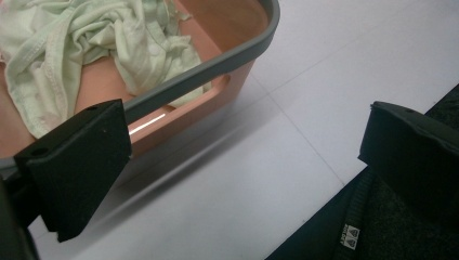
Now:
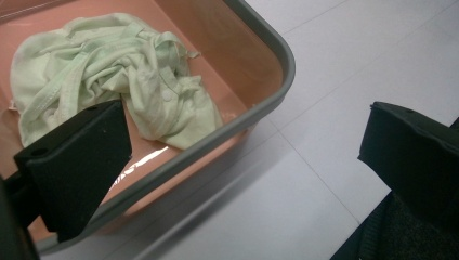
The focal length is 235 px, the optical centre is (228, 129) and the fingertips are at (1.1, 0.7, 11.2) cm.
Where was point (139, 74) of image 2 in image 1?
[125, 24]
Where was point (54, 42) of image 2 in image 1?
out of view
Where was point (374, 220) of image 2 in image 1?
[360, 186]
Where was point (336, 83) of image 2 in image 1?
[330, 51]
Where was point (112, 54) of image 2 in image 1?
[99, 8]
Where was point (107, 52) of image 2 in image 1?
[95, 7]
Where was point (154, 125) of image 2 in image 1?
[140, 77]
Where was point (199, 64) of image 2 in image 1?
[191, 27]
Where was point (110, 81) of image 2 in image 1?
[98, 35]
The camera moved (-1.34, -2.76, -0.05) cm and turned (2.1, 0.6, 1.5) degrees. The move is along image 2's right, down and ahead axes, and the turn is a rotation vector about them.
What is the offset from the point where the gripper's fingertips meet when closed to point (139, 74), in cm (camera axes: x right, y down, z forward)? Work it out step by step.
In image 1: (125, 24)
Lens distortion: small
With the camera's turn undone = (125, 24) rotated by (-2.1, -0.6, -1.5) degrees = (121, 36)
Shift in y = 36 - 74 = -38 px
Pixels from centre = 36 - 129 = -93 px
Depth = (focal length × move down - pixels from centre × move ahead) / shift = (235 × (-2.76) - (-93) × (-0.05)) / (-38) = (-648.6 - 4.65) / (-38) = -653.25 / (-38) = 17.2 cm
Right of the camera = (x - centre x) × depth / focal length = (139 - 228) × 17.2 / 235 = -6.5 cm
Down from the camera = (y - centre y) × depth / focal length = (74 - 129) × 17.2 / 235 = -4.0 cm
Offset = (right, down, depth) - fingertips = (-6.5, -4.0, 17.2) - (1.1, 0.7, 11.2) = (-7.6, -4.7, 6.0) cm
Between the fingers? no
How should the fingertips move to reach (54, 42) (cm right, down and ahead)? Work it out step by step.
In image 1: out of view, so can't triangulate
Depth ≈ 21.0 cm
Right of the camera ≈ -15.7 cm
Down from the camera ≈ -7.8 cm
Offset = (right, down, depth) - fingertips = (-15.7, -7.8, 21.0) - (1.1, 0.7, 11.2) = (-16.8, -8.5, 9.8) cm
Between the fingers? no
